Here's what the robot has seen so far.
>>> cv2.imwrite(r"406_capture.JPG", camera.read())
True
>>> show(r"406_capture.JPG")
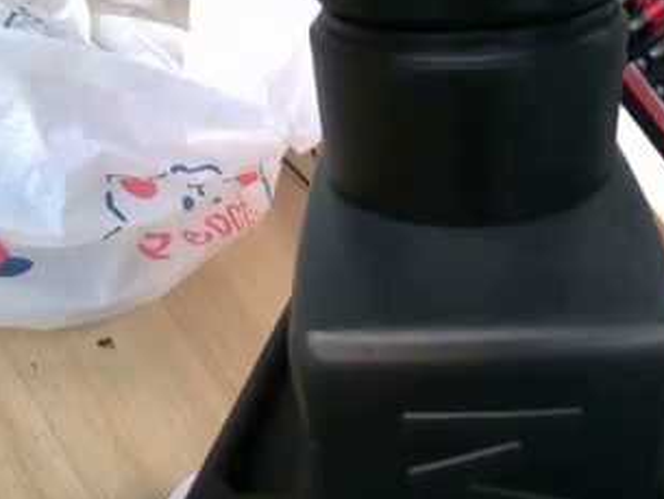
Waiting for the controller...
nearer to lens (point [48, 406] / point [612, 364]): Point [612, 364].
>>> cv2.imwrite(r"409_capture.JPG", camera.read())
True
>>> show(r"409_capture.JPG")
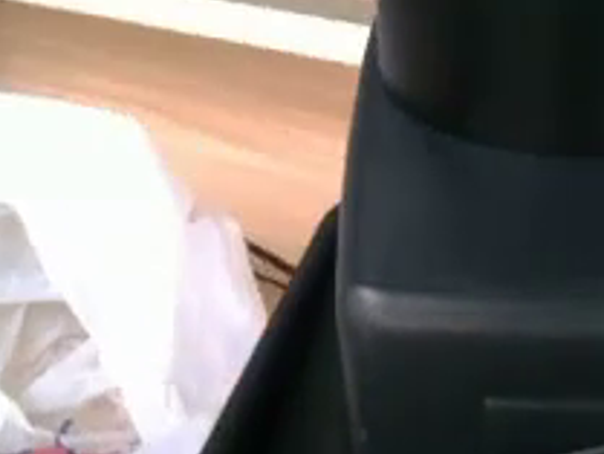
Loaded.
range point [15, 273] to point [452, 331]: 16.7 inches.
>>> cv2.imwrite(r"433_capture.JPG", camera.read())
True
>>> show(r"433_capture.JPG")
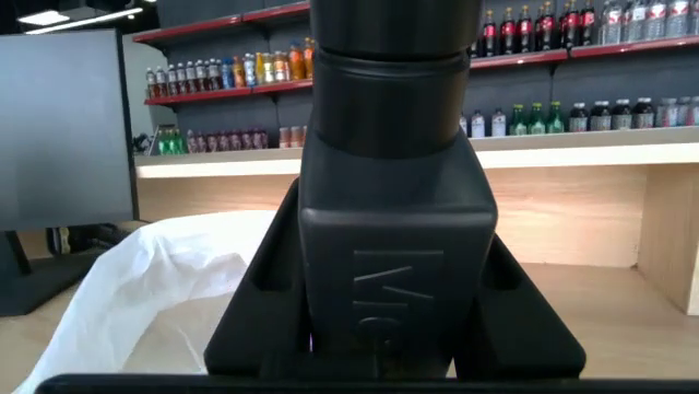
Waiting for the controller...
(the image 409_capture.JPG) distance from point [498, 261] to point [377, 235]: 0.3 inches.
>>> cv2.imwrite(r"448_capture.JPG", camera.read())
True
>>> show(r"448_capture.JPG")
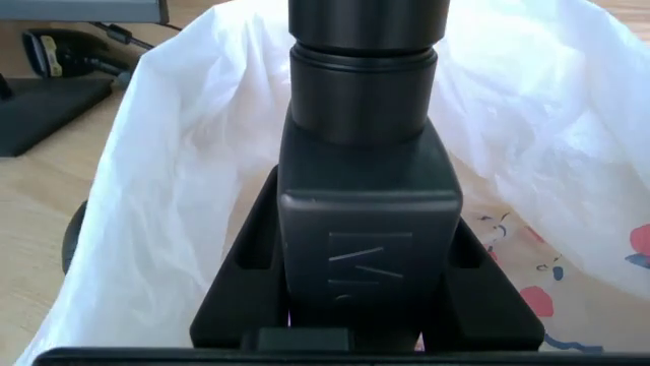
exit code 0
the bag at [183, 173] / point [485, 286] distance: 4.8 inches.
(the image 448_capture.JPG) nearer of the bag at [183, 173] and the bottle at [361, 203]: The bottle.
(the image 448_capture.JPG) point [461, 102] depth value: 6.9 inches.
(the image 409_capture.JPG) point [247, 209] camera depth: 24.2 inches.
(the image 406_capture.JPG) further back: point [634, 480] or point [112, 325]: Point [112, 325].
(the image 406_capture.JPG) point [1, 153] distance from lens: 6.8 inches.
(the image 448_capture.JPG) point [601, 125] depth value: 6.0 inches.
